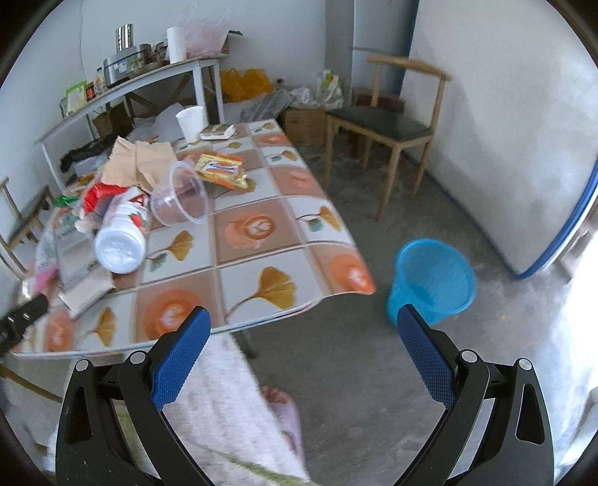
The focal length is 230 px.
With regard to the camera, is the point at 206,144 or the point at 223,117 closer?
the point at 206,144

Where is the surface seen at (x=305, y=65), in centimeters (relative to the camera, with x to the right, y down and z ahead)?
(-0.5, -164.7, 161.6)

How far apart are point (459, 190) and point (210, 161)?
126.4 cm

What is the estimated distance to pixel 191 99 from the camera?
53.89 inches

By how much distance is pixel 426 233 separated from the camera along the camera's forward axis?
3.179ft

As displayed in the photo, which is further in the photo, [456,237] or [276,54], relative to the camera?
[276,54]

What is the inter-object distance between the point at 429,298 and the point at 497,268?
0.538m

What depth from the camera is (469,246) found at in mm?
923

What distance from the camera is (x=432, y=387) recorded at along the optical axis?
67 mm

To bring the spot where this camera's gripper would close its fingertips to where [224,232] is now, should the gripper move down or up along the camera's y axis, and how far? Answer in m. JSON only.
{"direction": "up", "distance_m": 0.057}

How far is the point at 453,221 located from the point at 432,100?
0.766 metres

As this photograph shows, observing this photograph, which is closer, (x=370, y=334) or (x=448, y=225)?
(x=370, y=334)

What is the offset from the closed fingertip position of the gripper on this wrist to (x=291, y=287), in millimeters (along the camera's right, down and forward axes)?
(-16, 1, 98)

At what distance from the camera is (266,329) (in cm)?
70.5

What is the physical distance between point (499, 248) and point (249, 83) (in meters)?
1.966

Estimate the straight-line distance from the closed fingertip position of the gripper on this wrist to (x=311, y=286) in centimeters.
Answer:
10.0

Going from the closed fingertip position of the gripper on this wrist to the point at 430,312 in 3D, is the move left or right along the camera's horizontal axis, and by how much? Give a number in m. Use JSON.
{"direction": "right", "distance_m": 0.329}

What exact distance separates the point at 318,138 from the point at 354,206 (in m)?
0.731

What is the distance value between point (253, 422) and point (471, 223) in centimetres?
131.6

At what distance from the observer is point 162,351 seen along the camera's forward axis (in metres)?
0.068

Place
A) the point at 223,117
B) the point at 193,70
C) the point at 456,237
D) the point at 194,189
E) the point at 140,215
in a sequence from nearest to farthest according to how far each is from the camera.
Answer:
the point at 140,215 → the point at 194,189 → the point at 193,70 → the point at 456,237 → the point at 223,117

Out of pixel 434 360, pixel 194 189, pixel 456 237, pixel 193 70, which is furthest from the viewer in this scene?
pixel 456 237

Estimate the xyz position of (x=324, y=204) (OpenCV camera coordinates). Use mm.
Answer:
(28, -66, 342)

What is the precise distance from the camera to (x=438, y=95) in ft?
2.334

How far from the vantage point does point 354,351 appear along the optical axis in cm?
66.0

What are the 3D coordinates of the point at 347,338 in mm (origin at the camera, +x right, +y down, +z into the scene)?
(131, 281, 690)

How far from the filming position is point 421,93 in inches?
44.24
